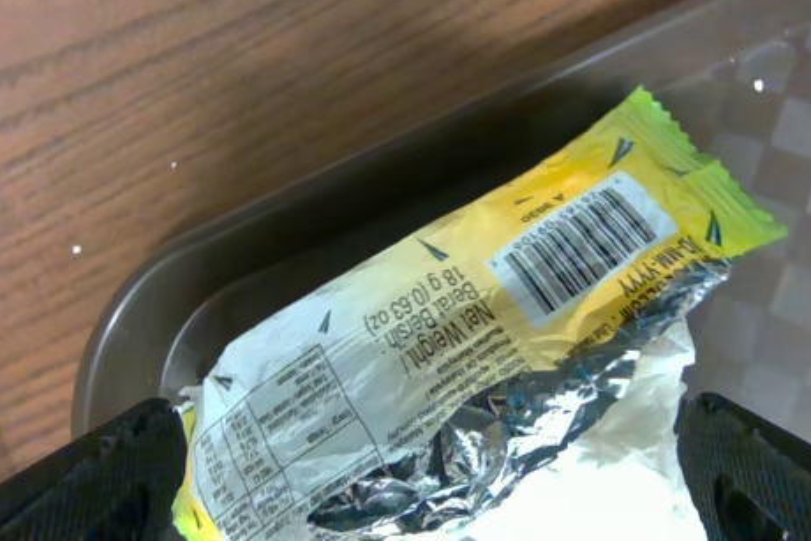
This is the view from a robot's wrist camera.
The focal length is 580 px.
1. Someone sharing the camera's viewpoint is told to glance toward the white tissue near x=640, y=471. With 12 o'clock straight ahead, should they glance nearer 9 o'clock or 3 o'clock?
3 o'clock.
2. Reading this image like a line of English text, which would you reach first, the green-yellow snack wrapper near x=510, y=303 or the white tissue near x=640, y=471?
The green-yellow snack wrapper.
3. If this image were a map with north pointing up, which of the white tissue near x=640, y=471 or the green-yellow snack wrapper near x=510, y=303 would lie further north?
The green-yellow snack wrapper.
